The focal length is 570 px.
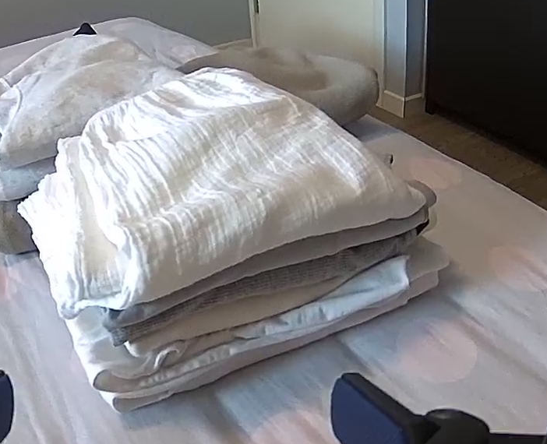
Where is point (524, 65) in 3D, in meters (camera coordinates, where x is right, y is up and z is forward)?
(0.743, 0.451, 1.552)

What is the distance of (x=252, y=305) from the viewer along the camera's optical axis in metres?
0.43

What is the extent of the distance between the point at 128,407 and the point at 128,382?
2.5 centimetres

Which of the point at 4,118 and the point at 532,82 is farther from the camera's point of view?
the point at 532,82

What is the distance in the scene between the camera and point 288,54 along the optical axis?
84.8 centimetres

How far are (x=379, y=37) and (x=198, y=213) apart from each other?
176.5 centimetres

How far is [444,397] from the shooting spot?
0.42 meters

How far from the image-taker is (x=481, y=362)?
443 millimetres

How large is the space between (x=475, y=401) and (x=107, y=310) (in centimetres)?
27.7

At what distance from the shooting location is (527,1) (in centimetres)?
145.4

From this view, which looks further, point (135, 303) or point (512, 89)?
point (512, 89)

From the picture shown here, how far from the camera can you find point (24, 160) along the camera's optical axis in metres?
0.55

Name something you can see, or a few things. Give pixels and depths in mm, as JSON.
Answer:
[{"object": "white crinkled cotton cloth", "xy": [224, 192], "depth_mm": 382}]

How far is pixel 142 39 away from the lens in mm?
1286

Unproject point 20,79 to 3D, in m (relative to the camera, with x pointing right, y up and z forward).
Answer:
(-0.328, 0.192, 0.707)

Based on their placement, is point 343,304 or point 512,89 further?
point 512,89

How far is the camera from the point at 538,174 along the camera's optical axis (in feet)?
5.33

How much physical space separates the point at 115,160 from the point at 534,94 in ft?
4.80
